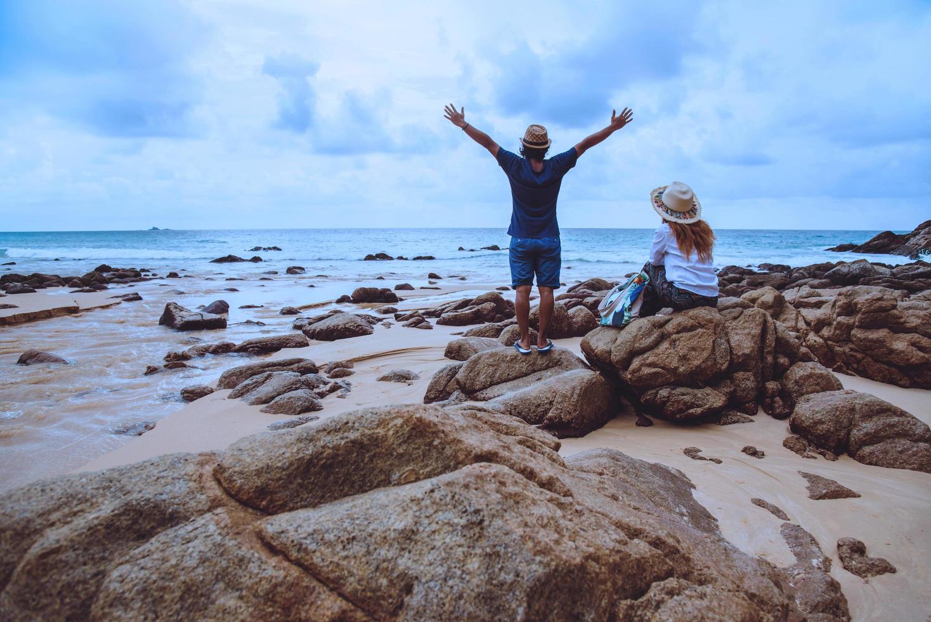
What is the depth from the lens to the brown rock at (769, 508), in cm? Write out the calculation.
Edge pixels: (751, 498), (789, 519)
True span parallel to the image plane ≈ 30.3 cm
Span in the image = √((789 - 751)² + (519 - 498)²) = 43 px
Focal length ≈ 540 px
Depth = focal length · true span / span in the image = 540 · 30.3 / 43 = 380.5 cm
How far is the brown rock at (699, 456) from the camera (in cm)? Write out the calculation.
Edge pixels: (682, 449), (722, 463)
True span parallel to the image plane ≈ 36.5 cm
Span in the image = √((722 - 682)² + (463 - 449)²) = 42 px
Depth = focal length · true span / span in the image = 540 · 36.5 / 42 = 469.3 cm
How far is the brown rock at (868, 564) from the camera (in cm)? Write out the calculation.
Edge pixels: (842, 537), (890, 573)
True span parallel to the image plane ≈ 35.2 cm
Span in the image = √((890 - 842)² + (573 - 537)²) = 60 px
Depth = focal length · true span / span in the image = 540 · 35.2 / 60 = 316.8 cm
